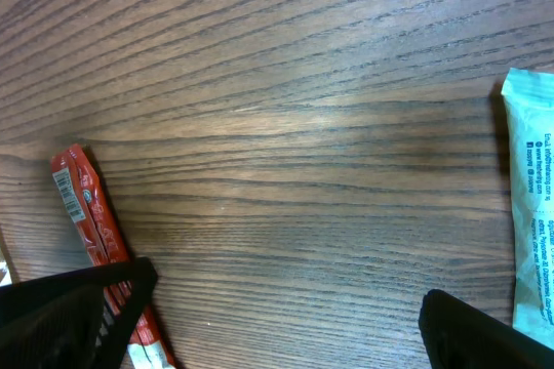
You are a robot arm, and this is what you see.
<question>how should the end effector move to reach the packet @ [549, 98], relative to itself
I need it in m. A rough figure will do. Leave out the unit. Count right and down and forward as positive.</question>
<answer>+0.09, -0.05, +0.03</answer>
